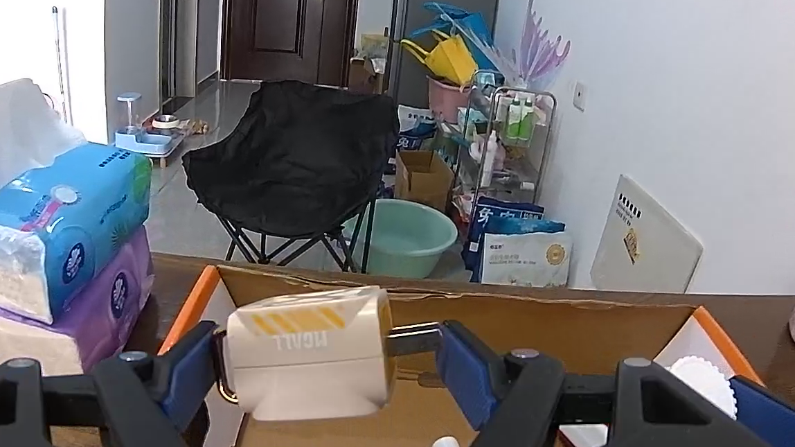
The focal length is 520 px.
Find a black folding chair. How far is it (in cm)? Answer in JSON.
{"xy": [291, 164], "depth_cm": 156.6}
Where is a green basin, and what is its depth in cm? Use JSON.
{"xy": [404, 238], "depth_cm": 186.2}
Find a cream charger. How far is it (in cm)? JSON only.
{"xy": [310, 351], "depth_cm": 12.9}
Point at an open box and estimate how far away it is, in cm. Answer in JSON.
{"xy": [473, 296], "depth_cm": 29.4}
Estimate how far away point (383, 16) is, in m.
4.206
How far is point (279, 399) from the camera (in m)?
0.129
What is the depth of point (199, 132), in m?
3.008
